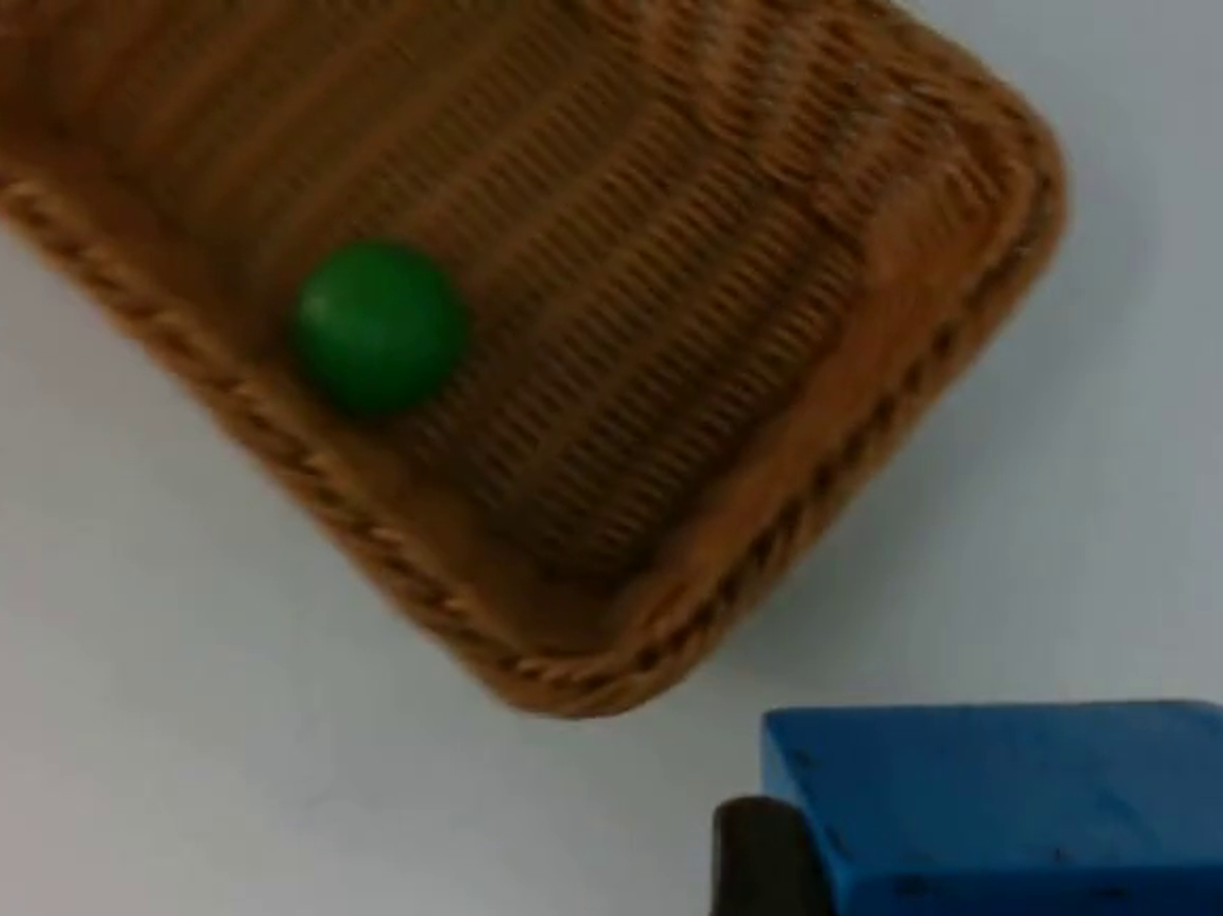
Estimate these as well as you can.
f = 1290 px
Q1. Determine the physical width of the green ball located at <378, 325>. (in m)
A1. 0.044 metres

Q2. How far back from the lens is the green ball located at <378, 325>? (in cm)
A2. 32.0 centimetres

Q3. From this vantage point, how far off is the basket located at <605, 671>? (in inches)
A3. 11.2 inches

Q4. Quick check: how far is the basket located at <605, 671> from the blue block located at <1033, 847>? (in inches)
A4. 6.9 inches

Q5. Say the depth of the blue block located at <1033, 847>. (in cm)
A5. 11.3 centimetres

